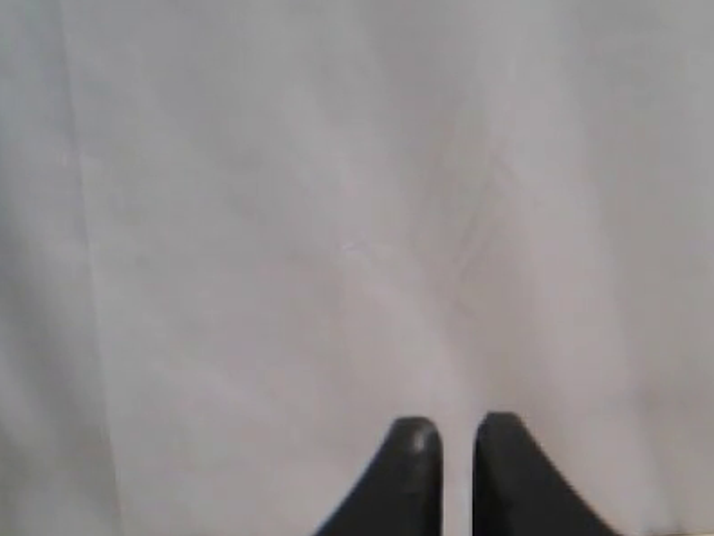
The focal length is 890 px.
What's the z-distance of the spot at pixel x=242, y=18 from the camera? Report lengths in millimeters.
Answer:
Depth: 690 mm.
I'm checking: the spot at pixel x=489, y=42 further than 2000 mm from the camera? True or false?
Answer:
False.
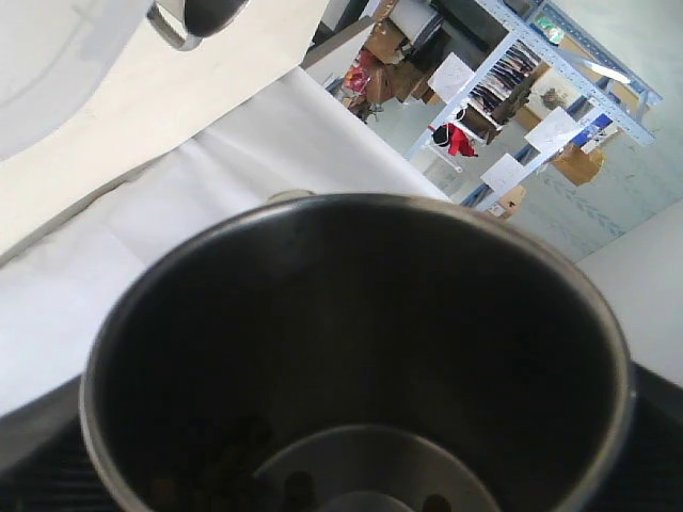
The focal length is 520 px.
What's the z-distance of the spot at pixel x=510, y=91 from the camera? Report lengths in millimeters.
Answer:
Depth: 3684 mm.
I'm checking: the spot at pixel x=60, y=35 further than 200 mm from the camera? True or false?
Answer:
False.
